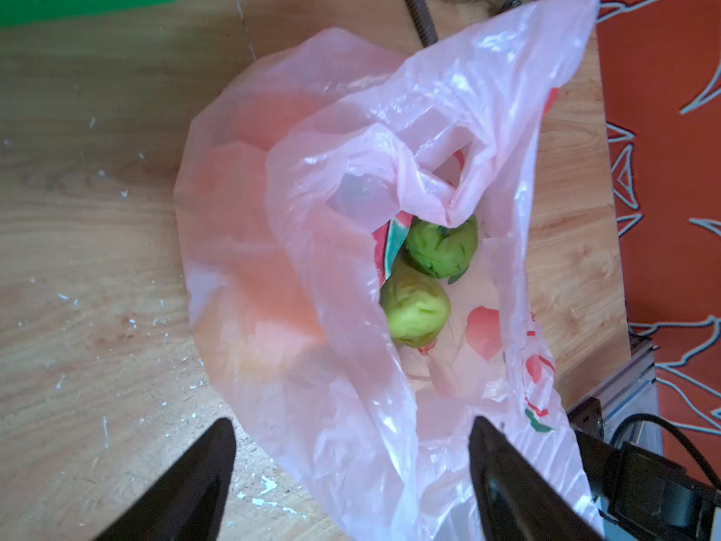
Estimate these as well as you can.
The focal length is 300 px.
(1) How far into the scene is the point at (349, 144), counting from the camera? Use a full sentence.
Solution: The point at (349, 144) lies at roughly 13.3cm from the camera.
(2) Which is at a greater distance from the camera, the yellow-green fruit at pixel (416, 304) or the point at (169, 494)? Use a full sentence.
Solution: Measured from the camera, the farther of the yellow-green fruit at pixel (416, 304) and the point at (169, 494) is the yellow-green fruit at pixel (416, 304).
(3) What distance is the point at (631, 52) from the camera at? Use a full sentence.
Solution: In this image, the depth of the point at (631, 52) is roughly 52.3cm.
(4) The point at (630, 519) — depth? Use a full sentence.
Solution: The distance between the lens and the point at (630, 519) is 34.9cm.
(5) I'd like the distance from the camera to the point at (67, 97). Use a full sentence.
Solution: From the lens, the point at (67, 97) is about 19.0cm away.
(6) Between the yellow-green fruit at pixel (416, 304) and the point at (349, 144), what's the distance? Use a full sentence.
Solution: The segment joining the yellow-green fruit at pixel (416, 304) and the point at (349, 144) has a length of 14.7cm.
